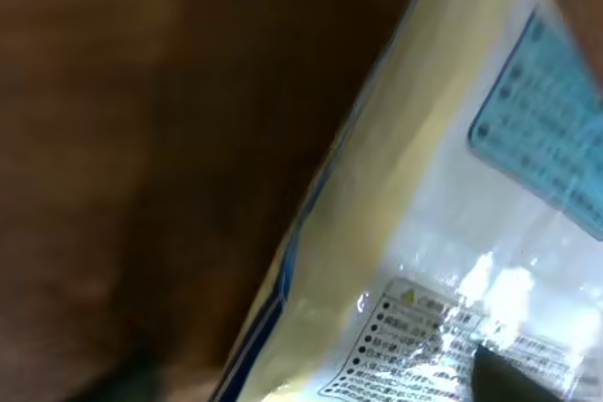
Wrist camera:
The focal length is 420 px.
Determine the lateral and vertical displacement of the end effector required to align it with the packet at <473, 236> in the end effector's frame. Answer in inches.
1.5 inches right; 0.9 inches up
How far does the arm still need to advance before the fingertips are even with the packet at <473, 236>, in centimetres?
1.8 centimetres
